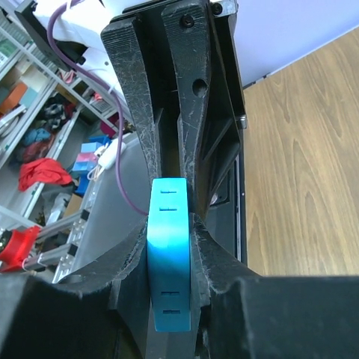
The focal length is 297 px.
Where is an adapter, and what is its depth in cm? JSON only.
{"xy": [170, 277], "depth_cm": 11.3}
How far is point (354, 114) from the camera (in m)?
0.48
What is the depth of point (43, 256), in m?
0.88
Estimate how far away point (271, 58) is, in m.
0.72
